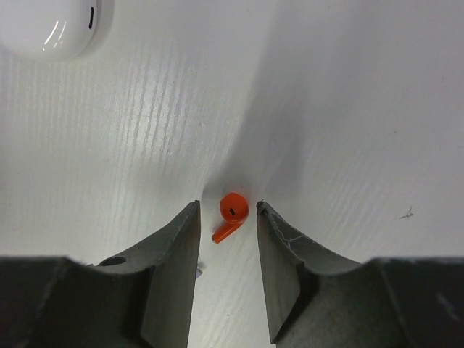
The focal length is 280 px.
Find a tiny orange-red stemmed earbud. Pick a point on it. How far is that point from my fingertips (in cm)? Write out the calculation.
Where the fingertips would meet: at (228, 206), depth ≈ 14.9 cm
Tiny orange-red stemmed earbud: at (234, 206), depth ≈ 15.3 cm
Ahead = object depth - fingertip depth = 15.3 - 14.9 = 0.4 cm
Right of the fingertips ≈ 0.3 cm
Down from the fingertips ≈ 0.0 cm
Straight-line distance = √(ahead² + right² + down²) = √(0.4² + 0.3² + 0.0²) = 0.5 cm
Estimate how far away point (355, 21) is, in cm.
12.4
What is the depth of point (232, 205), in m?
0.153
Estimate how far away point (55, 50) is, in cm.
12.3
